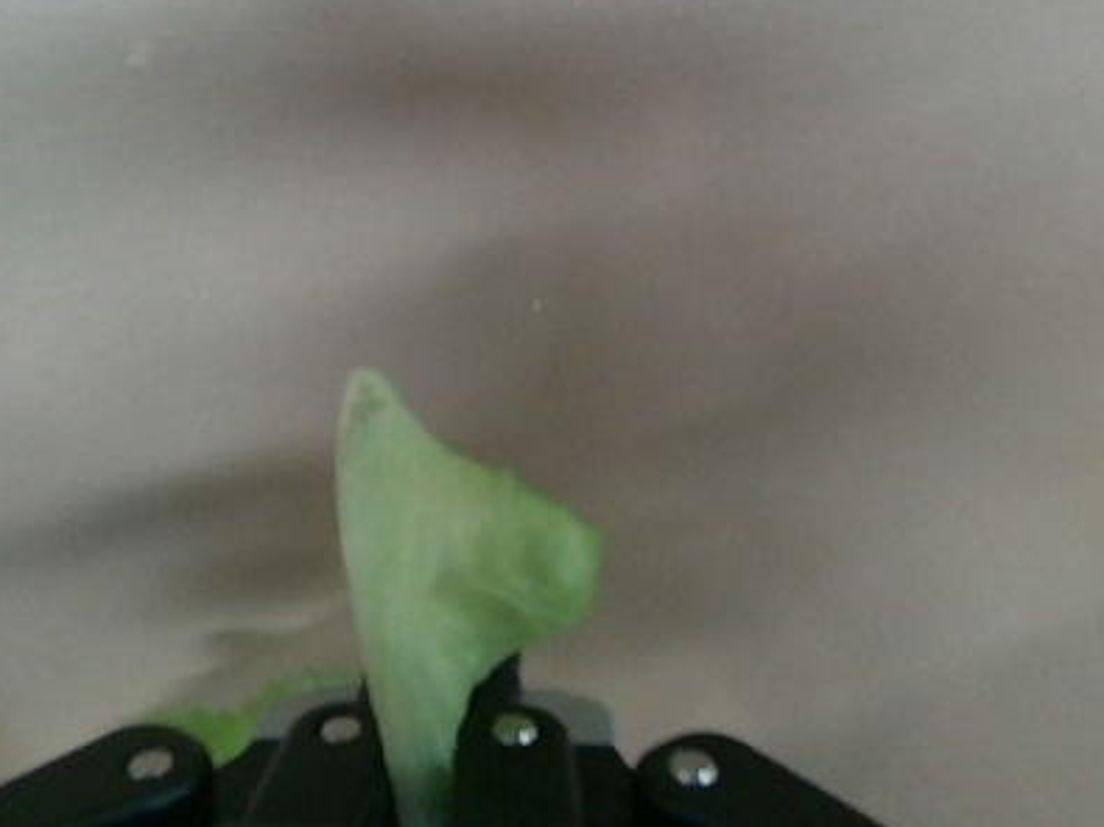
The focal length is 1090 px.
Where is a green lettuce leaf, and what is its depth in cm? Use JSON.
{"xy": [473, 568], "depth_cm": 14.2}
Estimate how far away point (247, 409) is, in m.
0.187
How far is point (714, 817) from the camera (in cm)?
10.2
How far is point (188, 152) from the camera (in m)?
0.175
